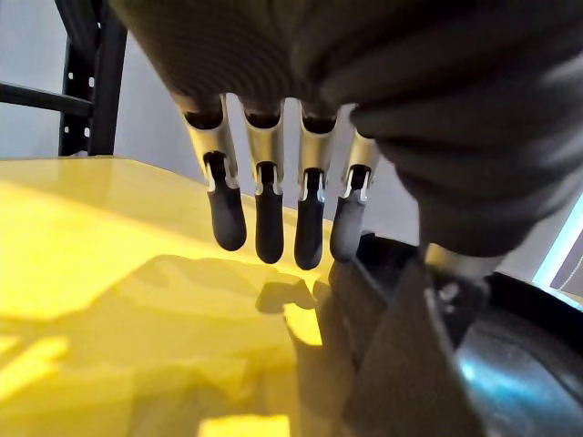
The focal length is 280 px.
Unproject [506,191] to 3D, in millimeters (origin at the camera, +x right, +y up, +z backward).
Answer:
(46, 10, -63)

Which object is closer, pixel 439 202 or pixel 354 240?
pixel 439 202

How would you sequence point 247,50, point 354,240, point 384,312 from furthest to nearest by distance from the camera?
1. point 354,240
2. point 384,312
3. point 247,50

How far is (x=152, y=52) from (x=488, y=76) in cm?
6.9

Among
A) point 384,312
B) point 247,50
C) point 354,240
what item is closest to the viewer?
point 247,50

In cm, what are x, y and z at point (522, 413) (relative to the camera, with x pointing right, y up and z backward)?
(10.9, -8.7, -13.8)

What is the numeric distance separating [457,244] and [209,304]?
0.10 meters

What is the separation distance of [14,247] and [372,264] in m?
0.21

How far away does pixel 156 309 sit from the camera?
11.4 centimetres

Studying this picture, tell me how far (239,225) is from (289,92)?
6.3 cm

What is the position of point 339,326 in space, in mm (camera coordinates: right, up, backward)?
(20, -43, -134)

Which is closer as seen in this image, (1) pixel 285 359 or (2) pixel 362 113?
(2) pixel 362 113

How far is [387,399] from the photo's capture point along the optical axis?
0.08 m

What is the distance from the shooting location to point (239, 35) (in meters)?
0.06

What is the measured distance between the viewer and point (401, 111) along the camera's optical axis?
6.0 cm

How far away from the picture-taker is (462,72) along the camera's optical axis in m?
0.05

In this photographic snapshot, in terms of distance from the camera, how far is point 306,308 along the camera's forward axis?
14.5 cm

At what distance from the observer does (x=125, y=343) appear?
7.8 cm

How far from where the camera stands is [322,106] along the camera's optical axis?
91mm

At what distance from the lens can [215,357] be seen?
0.334 ft

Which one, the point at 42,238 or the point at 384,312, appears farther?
the point at 42,238

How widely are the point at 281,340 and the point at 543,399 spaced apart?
0.15m
